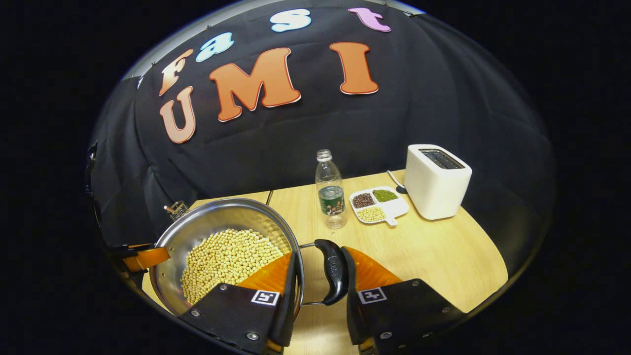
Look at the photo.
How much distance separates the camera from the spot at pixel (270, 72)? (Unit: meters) It's roughly 0.484 m from the lens.
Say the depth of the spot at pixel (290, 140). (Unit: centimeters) 65.7 cm.
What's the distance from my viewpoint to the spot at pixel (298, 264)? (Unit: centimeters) About 12.1 cm from the camera.
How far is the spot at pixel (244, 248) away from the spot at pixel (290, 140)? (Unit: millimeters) Straight line: 549 mm.
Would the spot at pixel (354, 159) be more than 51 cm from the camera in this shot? Yes.
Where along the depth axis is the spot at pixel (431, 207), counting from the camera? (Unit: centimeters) About 32.4 cm.
